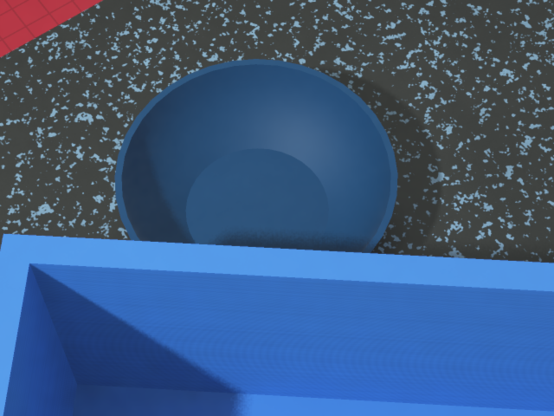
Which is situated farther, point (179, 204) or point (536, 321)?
point (179, 204)

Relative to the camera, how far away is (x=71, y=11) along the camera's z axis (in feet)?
4.75

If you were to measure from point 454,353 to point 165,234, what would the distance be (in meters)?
0.15

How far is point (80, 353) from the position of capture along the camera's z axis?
50.3 centimetres

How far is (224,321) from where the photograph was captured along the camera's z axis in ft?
1.53

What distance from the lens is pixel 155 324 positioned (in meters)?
0.47

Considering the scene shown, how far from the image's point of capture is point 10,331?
0.42m

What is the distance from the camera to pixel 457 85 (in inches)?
24.11

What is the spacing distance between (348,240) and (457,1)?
0.16 m

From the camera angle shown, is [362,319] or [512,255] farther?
[512,255]

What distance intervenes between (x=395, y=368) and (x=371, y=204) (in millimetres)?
88

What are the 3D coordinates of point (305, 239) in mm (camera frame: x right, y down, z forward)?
(13, 14, 566)

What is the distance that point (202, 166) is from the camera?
0.58 metres

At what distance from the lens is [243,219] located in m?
0.57

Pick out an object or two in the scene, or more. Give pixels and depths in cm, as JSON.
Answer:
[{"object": "bowl", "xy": [257, 162], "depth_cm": 58.6}]

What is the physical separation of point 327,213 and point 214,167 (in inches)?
2.29

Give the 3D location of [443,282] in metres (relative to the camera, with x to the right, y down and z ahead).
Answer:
(0.057, 0.025, 0.428)

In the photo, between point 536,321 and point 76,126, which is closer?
point 536,321
